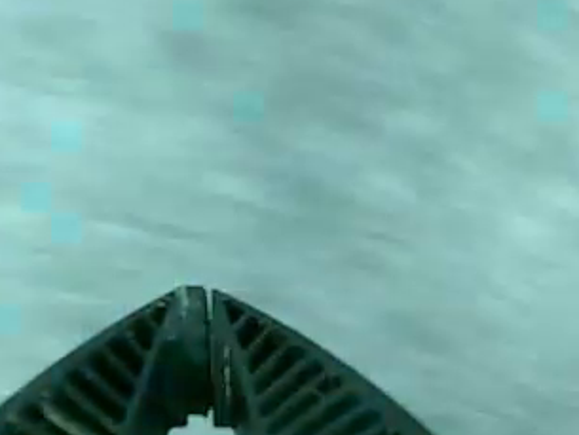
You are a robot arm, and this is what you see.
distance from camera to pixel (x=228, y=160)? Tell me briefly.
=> Pixel (x=228, y=160) appears at a camera distance of 8.4 in.
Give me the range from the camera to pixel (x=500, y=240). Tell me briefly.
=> In camera coordinates, pixel (x=500, y=240) has a depth of 9.0 in.
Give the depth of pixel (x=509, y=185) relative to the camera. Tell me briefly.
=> The camera is separated from pixel (x=509, y=185) by 9.0 in.
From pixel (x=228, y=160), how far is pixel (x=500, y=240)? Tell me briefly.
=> The distance of pixel (x=228, y=160) from pixel (x=500, y=240) is about 2.9 in.
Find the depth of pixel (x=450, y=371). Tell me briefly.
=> From the lens, pixel (x=450, y=371) is about 8.9 in away.
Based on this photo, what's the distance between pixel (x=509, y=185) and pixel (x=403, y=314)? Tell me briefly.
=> Pixel (x=509, y=185) and pixel (x=403, y=314) are 1.7 in apart.
